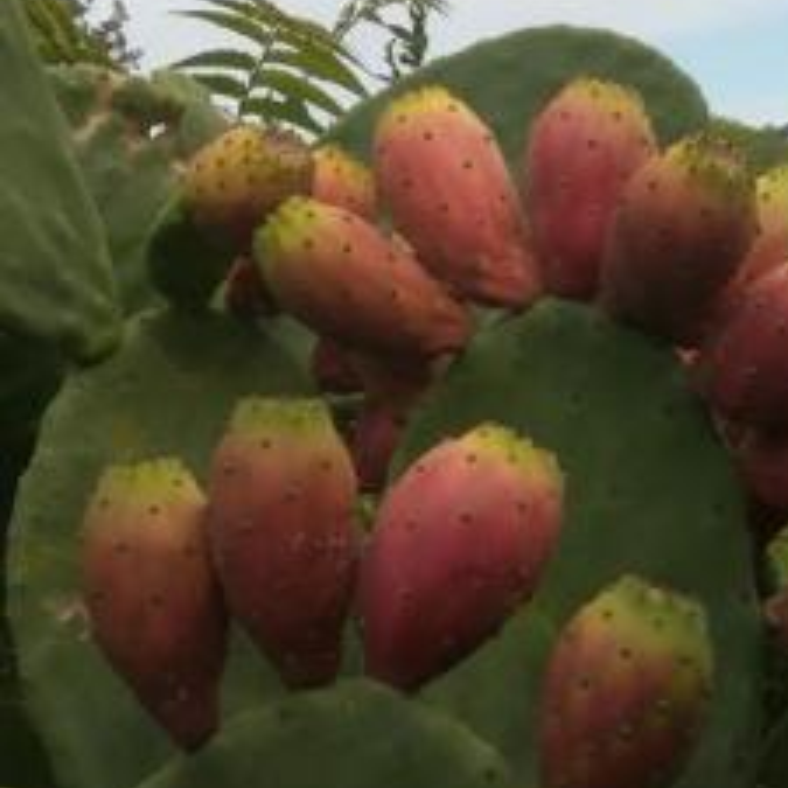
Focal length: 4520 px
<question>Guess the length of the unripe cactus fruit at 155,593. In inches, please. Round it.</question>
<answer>3 inches</answer>
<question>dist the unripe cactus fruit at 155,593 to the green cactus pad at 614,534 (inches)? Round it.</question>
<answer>6 inches</answer>
